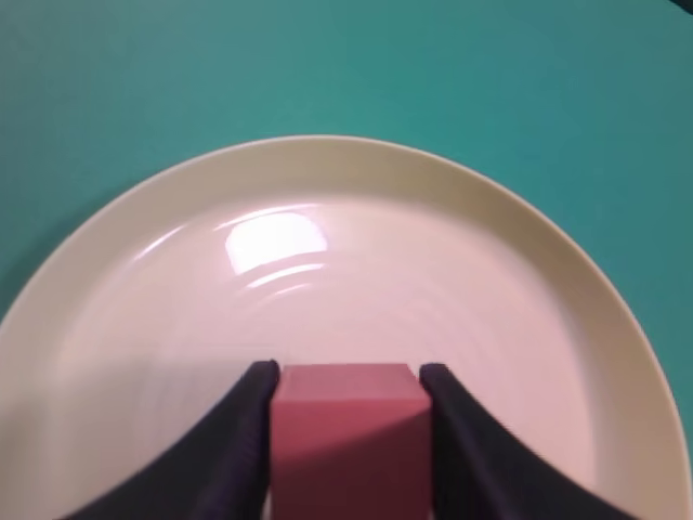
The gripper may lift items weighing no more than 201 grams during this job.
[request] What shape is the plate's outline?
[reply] Round
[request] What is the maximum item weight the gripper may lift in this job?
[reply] The gripper may lift items of up to 201 grams.
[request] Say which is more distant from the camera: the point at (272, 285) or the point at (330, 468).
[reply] the point at (272, 285)
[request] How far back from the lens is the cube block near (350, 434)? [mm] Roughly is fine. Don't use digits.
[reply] ninety-four millimetres
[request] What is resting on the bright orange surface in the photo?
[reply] The surface is teal green, not orange, and a plate rests on it.
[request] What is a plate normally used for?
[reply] A plate is normally used for serving or holding food.
